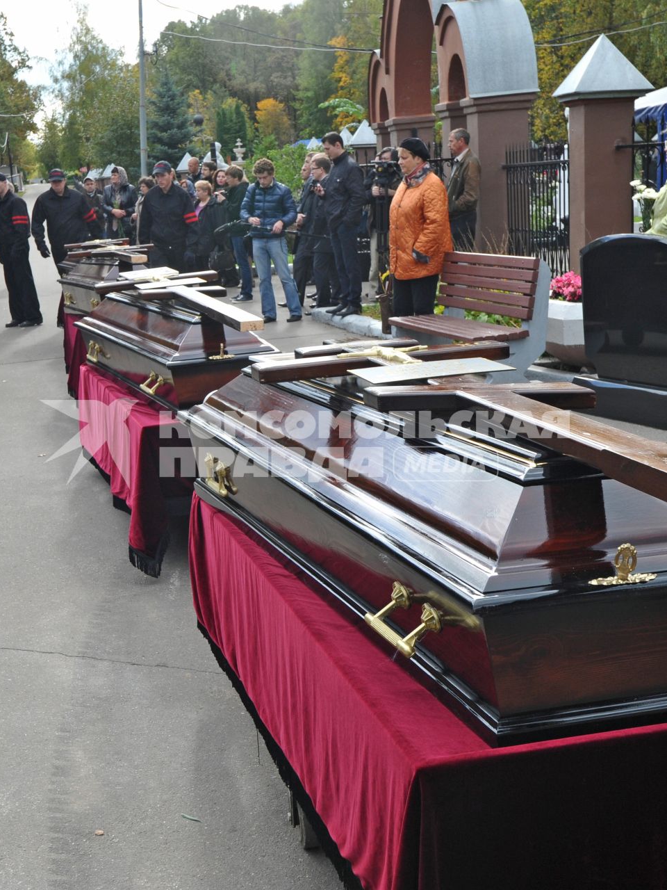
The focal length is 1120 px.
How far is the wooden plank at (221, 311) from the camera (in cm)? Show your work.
Edge pixels: (169, 287), (261, 329)
True size ≈ 42.6 cm
Size in the image = √((261 − 169)² + (329 − 287)²) = 101 px
Depth = focal length × true size ÷ size in the image = 1120 × 42.6 ÷ 101 = 472.4 cm
